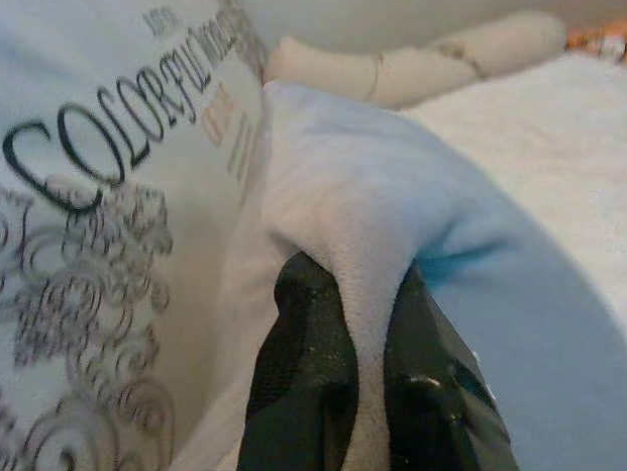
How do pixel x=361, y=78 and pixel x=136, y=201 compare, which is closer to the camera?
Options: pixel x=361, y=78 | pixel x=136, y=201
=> pixel x=136, y=201
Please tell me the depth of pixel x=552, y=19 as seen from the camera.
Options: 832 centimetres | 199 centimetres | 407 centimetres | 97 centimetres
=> 97 centimetres
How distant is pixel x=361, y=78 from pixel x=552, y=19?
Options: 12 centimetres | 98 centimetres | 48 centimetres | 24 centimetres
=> 48 centimetres
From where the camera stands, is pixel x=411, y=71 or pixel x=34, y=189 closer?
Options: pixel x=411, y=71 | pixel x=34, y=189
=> pixel x=34, y=189
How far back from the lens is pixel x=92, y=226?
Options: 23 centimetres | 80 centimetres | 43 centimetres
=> 23 centimetres
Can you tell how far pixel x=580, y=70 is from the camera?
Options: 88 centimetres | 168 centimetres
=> 88 centimetres
